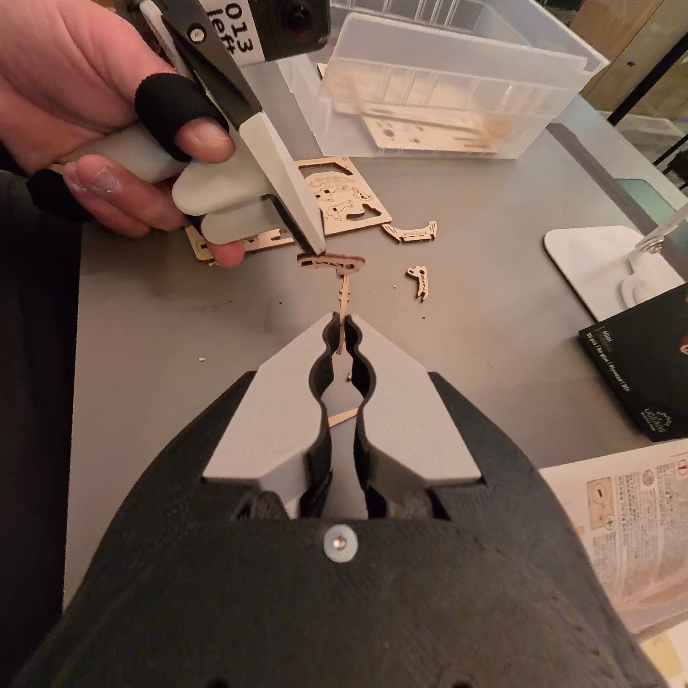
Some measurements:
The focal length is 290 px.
Between the surface at (161, 278) and the thin wooden strip located at (344, 297), what's closest to the camera? Answer: the thin wooden strip located at (344, 297)
What's the 3D distance the thin wooden strip located at (344, 297) to the surface at (126, 425)? Answer: around 0.13 meters
How far is the surface at (469, 106) from me, looking through this camera? Answer: around 0.28 meters
What's the distance to the surface at (31, 0) from the camera position? Answer: around 0.11 meters
How far is the surface at (665, 66) to the surface at (326, 308)? Answer: around 1.89 meters
Which would the camera see as farther away: the surface at (665, 66) or the surface at (138, 150)? Answer: the surface at (665, 66)
